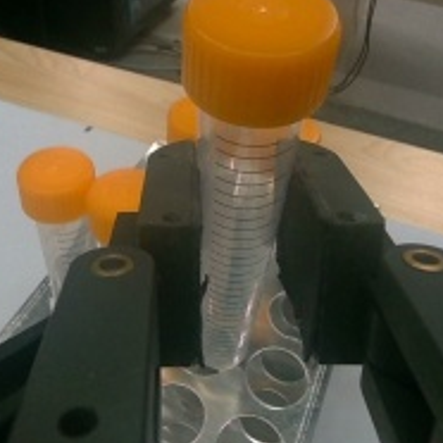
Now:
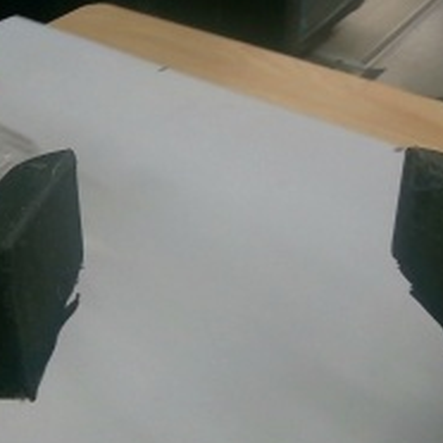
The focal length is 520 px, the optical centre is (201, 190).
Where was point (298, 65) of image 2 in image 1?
[35, 52]
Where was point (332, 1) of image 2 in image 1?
out of view
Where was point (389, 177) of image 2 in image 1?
hidden
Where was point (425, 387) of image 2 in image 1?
hidden
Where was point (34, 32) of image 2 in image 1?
out of view
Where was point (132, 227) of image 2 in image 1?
out of view
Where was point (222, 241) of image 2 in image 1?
out of view
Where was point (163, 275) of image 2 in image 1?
out of view
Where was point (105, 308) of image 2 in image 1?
out of view
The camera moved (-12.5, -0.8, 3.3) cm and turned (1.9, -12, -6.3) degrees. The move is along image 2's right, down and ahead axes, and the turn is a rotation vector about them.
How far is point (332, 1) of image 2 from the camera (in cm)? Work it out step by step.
In image 1: out of view, so can't triangulate
Estimated depth ≈ 173.1 cm
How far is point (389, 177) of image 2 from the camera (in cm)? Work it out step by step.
In image 1: hidden, so can't triangulate
Estimated depth ≈ 31.5 cm
